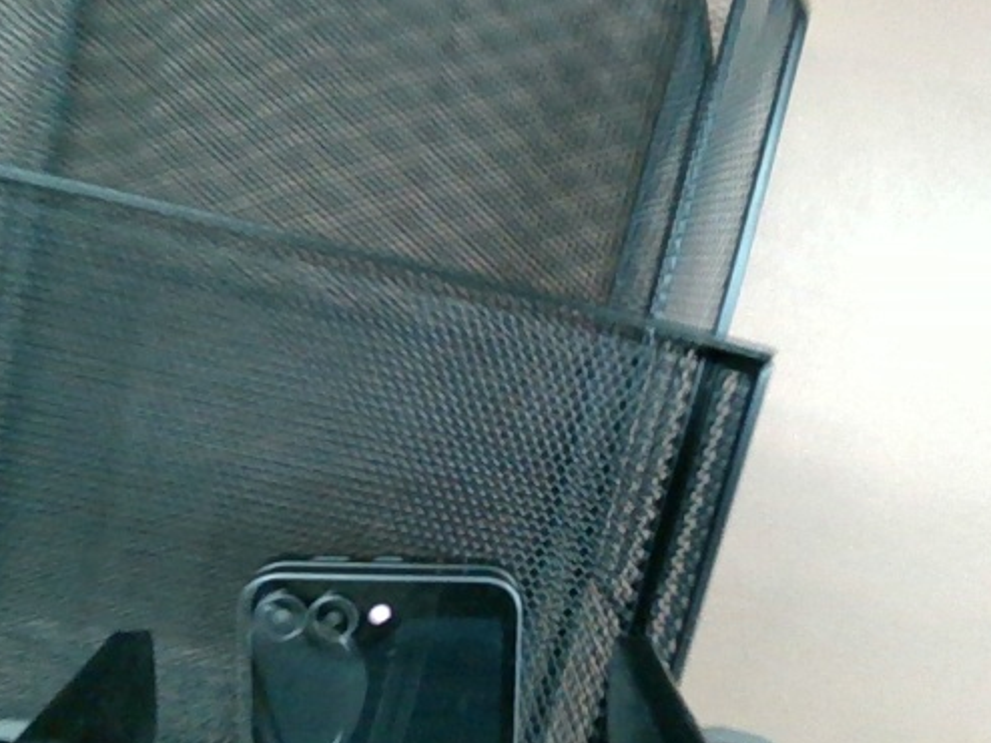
Input: Is the small black phone near (380, 703) inside 1.2 inches of the manipulator's finger tips?
Output: Nope
